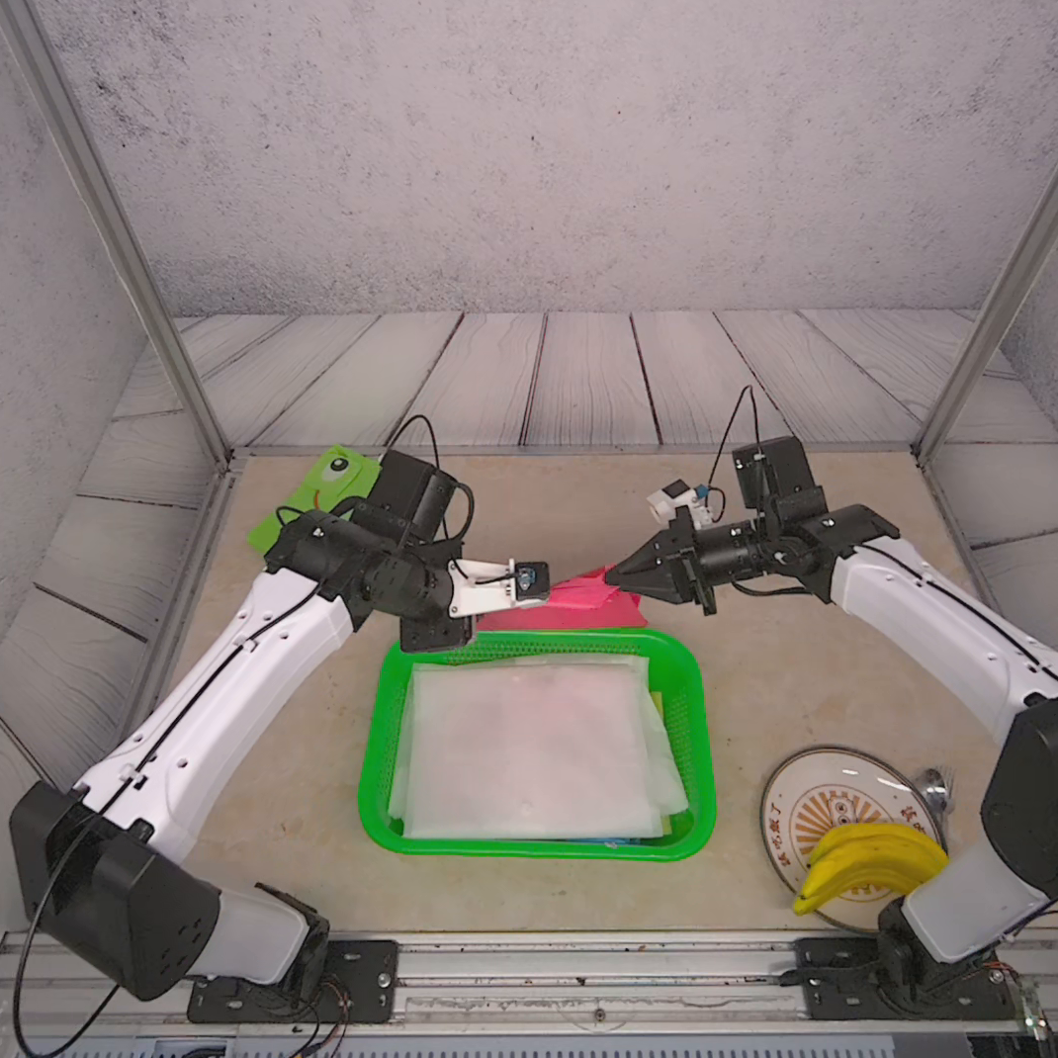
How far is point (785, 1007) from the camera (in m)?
0.74
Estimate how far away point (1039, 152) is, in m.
0.91
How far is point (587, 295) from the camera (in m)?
1.06
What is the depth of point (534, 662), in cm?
90.2
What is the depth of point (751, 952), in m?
0.78
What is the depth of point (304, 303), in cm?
106.6
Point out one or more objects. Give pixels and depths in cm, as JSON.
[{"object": "yellow bananas", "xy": [853, 859], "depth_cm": 75.3}, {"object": "round patterned plate", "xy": [814, 793], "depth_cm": 86.5}]
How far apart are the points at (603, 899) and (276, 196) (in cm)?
91.9
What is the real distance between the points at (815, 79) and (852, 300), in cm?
32.0
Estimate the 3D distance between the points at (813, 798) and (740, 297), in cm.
66.7
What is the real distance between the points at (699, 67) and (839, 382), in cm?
54.4
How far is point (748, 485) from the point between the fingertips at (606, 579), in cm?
17.3
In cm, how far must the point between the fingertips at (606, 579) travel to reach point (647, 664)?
17.8
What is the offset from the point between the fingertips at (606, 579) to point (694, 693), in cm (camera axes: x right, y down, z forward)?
11.0, 14.0, 8.9
